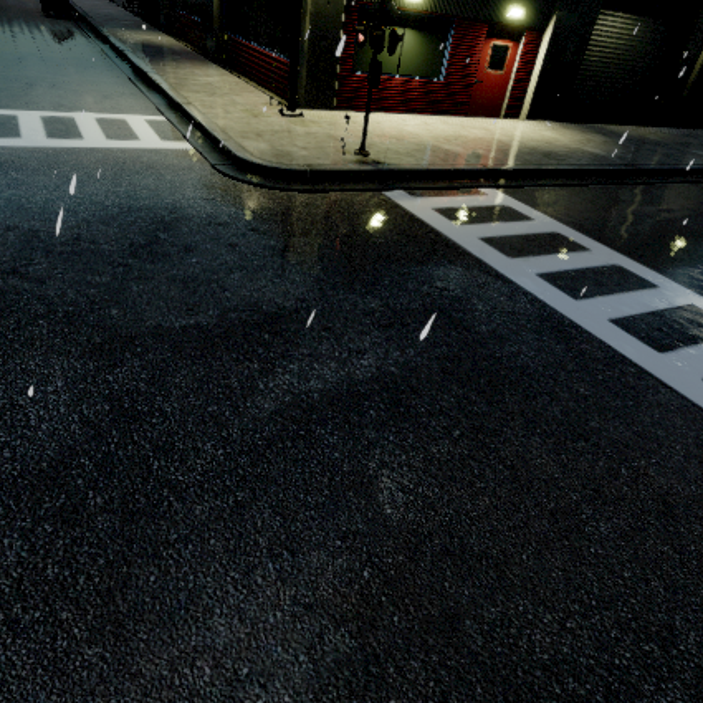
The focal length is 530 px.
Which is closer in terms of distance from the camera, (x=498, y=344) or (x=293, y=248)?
(x=498, y=344)

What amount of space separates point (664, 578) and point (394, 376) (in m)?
2.83

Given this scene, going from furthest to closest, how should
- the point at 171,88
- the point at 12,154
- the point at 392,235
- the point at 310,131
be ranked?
the point at 171,88 > the point at 310,131 > the point at 12,154 > the point at 392,235

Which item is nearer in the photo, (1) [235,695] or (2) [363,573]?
(1) [235,695]

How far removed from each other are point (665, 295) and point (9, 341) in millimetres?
8535

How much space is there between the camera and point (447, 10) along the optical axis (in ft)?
51.1

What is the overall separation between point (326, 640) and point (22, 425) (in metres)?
2.90

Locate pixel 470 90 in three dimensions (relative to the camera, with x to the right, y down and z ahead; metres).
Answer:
(3.66, -7.92, 17.19)

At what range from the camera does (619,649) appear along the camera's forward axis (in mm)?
3124

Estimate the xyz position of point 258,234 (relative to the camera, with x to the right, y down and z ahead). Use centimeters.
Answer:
(-136, -168, 797)

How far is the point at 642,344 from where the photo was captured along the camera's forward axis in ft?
21.7

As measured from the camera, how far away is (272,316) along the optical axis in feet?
19.7

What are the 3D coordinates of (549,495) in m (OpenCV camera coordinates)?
(1.61, 1.18, 4.19)

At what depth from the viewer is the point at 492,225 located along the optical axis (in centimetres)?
972

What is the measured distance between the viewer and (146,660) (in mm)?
2722

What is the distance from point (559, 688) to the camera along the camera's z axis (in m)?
2.87

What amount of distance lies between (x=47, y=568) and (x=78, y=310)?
10.5 ft

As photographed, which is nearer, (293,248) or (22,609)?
(22,609)

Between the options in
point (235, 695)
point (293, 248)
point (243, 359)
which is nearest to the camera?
point (235, 695)

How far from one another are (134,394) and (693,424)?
5408 millimetres

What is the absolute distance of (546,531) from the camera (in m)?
3.86

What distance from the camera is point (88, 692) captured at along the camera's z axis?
2.56m

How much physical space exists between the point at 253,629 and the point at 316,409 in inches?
83.1
